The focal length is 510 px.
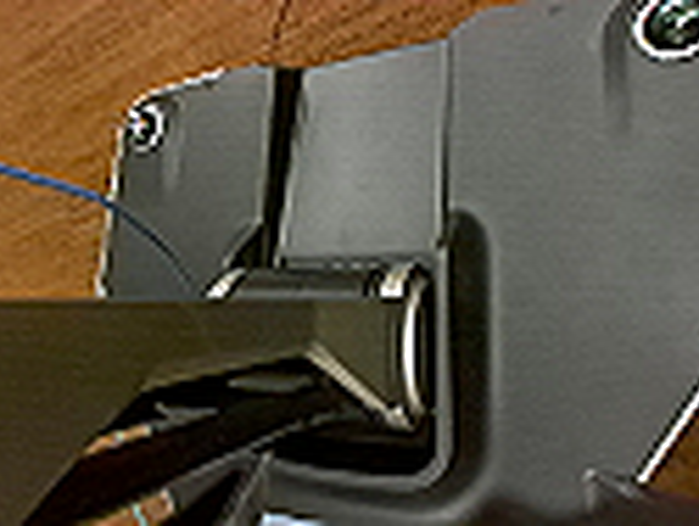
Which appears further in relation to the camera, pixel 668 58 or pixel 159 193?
pixel 159 193

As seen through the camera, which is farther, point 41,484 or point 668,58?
point 668,58

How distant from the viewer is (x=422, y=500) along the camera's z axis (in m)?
0.38

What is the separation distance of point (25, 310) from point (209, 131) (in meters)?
0.46

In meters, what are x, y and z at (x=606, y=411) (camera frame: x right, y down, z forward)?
(0.184, 0.106, 0.358)

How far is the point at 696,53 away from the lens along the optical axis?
0.36 metres

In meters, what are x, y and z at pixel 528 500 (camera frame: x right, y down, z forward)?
(0.131, 0.174, 0.367)

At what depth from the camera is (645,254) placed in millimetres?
364

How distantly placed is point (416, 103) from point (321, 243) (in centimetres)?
16.9

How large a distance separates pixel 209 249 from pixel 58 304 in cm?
39.3

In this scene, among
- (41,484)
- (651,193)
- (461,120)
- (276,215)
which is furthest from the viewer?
(276,215)

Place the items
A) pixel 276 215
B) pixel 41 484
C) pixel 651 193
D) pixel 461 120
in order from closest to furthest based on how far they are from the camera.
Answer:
pixel 41 484 < pixel 651 193 < pixel 461 120 < pixel 276 215

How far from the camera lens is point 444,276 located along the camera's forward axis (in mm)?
376

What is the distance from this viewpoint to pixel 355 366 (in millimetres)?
299

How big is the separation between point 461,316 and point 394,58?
0.30 metres

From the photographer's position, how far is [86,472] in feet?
0.57

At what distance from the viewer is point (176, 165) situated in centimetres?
57.6

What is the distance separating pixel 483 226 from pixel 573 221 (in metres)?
0.07

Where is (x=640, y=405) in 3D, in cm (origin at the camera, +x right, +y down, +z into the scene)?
(20.4, 10.0, 35.0)

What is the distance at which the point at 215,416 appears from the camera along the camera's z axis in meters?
0.23

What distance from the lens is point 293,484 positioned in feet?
1.42

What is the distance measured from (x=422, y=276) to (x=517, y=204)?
0.11m

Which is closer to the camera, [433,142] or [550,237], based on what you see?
[550,237]
